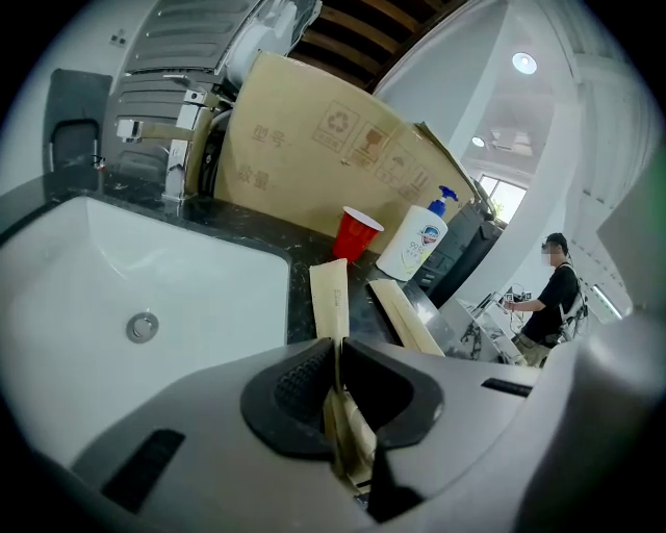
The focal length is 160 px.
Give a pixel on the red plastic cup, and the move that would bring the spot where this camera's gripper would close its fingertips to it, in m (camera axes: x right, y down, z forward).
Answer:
[357,233], offset (0.027, -0.100, 0.130)

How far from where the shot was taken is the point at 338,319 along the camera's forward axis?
119 millimetres

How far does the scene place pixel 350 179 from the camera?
0.847 feet

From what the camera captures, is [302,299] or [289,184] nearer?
[302,299]

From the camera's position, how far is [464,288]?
0.971 m

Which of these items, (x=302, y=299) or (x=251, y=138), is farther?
(x=251, y=138)

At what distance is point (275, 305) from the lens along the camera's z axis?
14.4cm

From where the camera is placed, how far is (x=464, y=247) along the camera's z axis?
0.881 metres

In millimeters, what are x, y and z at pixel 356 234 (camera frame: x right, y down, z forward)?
(33, -45, 242)

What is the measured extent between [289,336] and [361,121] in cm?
30.4

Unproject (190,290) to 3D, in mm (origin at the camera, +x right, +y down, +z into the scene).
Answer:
(-130, 25, 111)

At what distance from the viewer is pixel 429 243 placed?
0.264m

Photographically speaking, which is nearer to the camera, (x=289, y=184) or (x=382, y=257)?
(x=289, y=184)

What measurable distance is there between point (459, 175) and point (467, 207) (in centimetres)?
67.8

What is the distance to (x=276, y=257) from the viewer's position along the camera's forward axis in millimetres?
202

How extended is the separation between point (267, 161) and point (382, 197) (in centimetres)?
21.7

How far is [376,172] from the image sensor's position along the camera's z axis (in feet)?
0.823

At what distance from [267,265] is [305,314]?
0.269 ft
